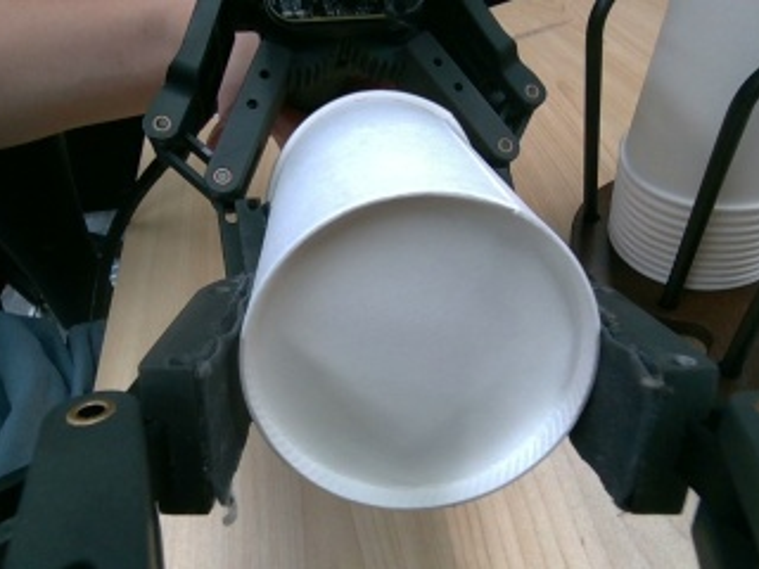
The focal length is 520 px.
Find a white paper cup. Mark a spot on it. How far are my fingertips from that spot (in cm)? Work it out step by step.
Where the fingertips would meet: pixel (400, 314), depth ≈ 11.2 cm
White paper cup: pixel (421, 325), depth ≈ 7.9 cm
Ahead = object depth - fingertip depth = 7.9 - 11.2 = -3.3 cm
Right of the fingertips ≈ 0.1 cm
Down from the fingertips ≈ 0.0 cm
Distance = √(ahead² + right² + down²) = √((-3.3)² + 0.1² + 0.0²) = 3.3 cm
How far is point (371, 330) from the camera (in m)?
0.08
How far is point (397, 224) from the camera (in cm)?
7.3
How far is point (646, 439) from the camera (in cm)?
7.1
